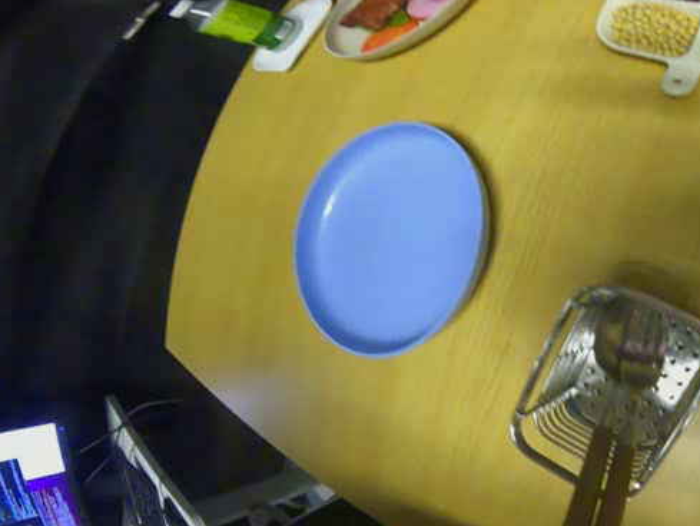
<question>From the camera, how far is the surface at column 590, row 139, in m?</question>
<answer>Roughly 0.286 m.</answer>
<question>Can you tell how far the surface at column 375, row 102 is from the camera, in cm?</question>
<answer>I'd say 44.6 cm.</answer>
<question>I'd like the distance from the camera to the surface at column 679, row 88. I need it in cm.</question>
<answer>Its depth is about 23.0 cm.</answer>
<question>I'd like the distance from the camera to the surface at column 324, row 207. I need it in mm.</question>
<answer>Roughly 440 mm.</answer>
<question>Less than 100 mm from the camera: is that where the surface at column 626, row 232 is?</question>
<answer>No</answer>
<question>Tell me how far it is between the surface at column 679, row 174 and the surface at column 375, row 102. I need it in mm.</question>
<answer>I get 297 mm.</answer>
